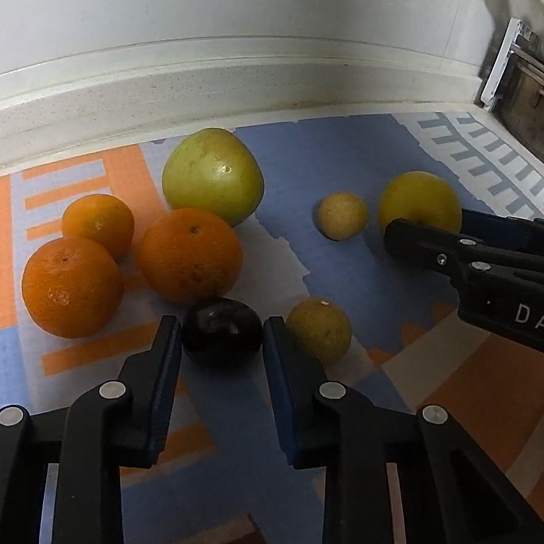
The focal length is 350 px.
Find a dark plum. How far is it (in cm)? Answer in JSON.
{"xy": [222, 332], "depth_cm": 11.3}
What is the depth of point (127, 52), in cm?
20.5
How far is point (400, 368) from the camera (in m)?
0.130
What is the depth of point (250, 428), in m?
0.112
